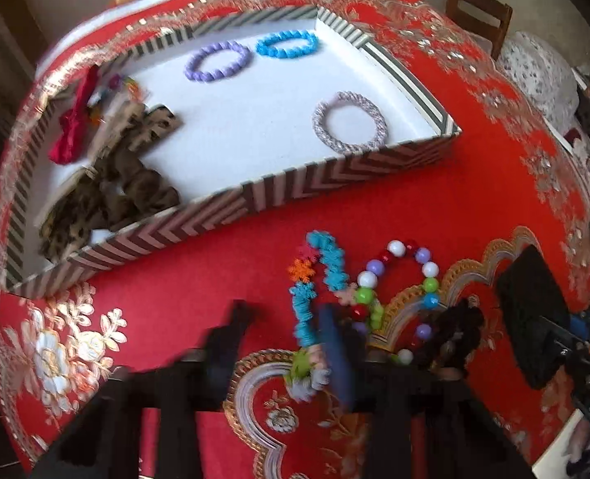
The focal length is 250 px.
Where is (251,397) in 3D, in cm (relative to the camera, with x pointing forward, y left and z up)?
(11.2, 2.2, -8.2)

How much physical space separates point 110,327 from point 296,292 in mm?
115

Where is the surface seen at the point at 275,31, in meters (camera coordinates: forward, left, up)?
(0.216, 0.018, 0.237)

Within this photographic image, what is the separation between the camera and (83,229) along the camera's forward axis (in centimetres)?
12.8

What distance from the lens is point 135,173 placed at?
12.9 centimetres

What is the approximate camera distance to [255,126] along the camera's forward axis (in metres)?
0.165

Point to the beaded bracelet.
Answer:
[399, 286]

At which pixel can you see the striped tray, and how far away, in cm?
(327,177), 13.0 cm

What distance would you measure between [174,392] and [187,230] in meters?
0.086

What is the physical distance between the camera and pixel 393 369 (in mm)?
71

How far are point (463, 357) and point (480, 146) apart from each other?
187 mm

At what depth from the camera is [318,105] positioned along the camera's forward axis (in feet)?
0.552

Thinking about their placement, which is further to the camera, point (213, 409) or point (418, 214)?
point (418, 214)

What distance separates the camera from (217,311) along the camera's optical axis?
0.126 meters

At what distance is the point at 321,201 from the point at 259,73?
0.139 metres

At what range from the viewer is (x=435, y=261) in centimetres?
14.1

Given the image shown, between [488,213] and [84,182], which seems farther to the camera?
[488,213]

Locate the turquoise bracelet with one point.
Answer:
[319, 276]

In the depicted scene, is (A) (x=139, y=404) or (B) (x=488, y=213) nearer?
(A) (x=139, y=404)

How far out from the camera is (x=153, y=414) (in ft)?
0.339
